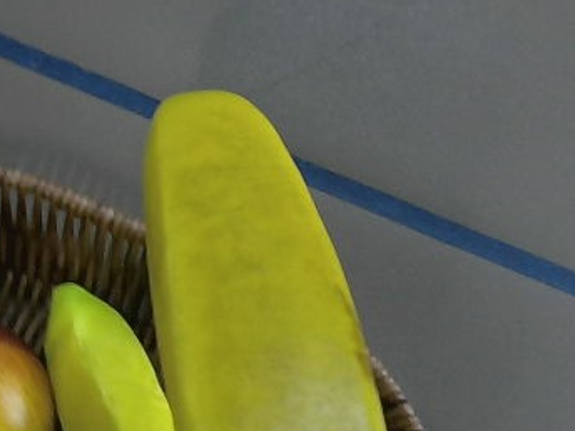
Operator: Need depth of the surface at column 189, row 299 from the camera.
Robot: 13.8 centimetres
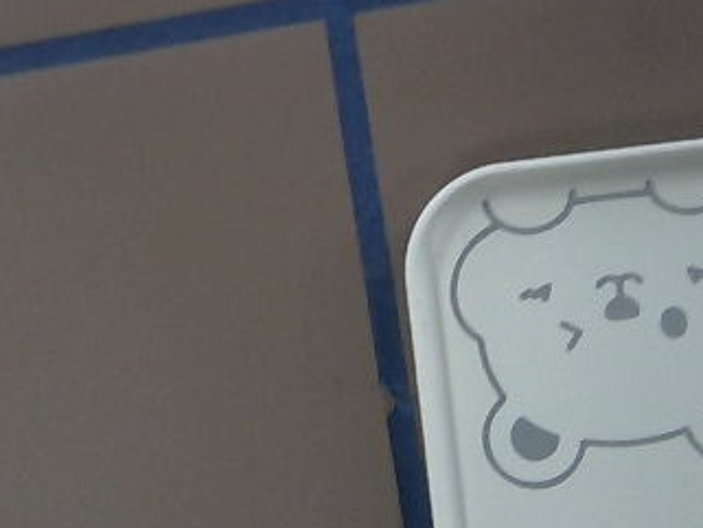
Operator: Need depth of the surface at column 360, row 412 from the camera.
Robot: 35.5 centimetres
